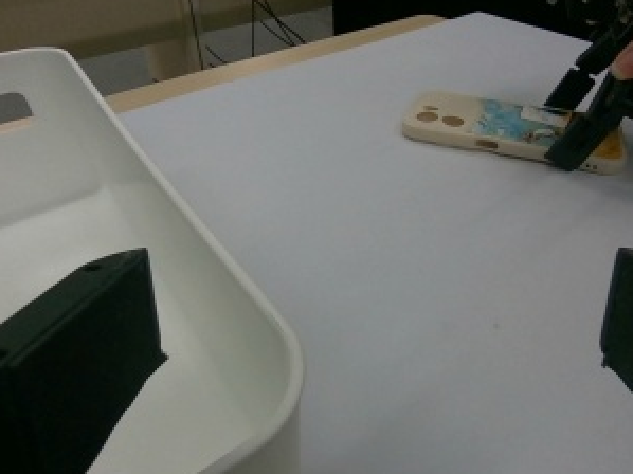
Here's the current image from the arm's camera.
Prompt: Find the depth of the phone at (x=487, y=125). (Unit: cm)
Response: 36.0 cm

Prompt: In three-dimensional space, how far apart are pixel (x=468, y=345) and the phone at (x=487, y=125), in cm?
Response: 20.8 cm

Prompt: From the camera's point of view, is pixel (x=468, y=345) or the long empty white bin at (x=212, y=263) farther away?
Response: pixel (x=468, y=345)

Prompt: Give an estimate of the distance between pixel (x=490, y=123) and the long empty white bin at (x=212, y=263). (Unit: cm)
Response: 29.6 cm

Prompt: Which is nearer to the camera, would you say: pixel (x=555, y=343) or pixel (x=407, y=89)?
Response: pixel (x=555, y=343)

